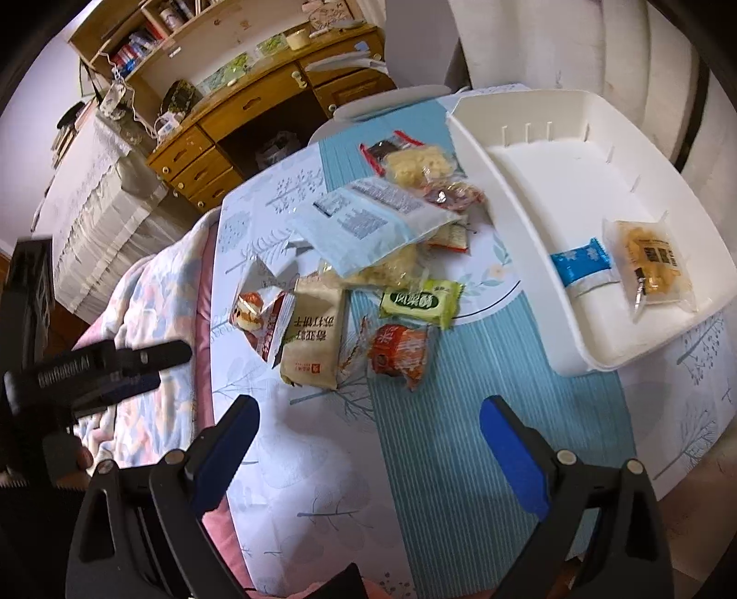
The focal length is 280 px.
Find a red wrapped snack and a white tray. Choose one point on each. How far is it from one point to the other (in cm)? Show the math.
Red wrapped snack: at (400, 353), depth ≈ 22.3 cm
White tray: at (521, 239), depth ≈ 19.3 cm
Gap across the image ≈ 13.0 cm
Depth gap = 22.3 - 19.3 = 3.0 cm
Straight-line distance = sqrt(gap across the image^2 + depth gap^2) = sqrt(13.0^2 + 3.0^2) = 13.3 cm
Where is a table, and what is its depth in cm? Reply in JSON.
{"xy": [415, 484], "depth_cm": 20.9}
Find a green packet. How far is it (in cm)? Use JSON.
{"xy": [422, 302], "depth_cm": 24.8}
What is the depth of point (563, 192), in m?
0.253
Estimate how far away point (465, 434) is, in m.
0.213
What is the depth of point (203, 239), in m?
0.622
